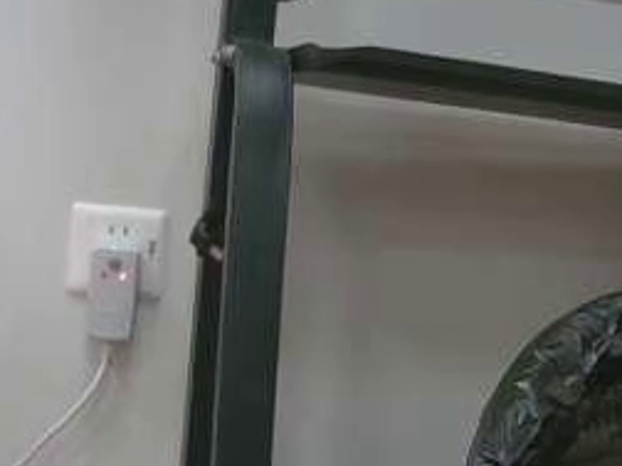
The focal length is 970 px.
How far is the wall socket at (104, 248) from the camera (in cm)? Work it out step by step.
Physical size ≈ 8.6 cm
Endpoints: (67, 246), (163, 252)
Apparent size = sqrt((163 - 67)^2 + (252 - 246)^2) = 96 px
Depth = focal length * physical size / apparent size = 970 * 8.6 / 96 = 86.9 cm
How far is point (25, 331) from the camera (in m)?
0.90
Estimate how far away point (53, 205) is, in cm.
88.2
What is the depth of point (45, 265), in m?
0.89
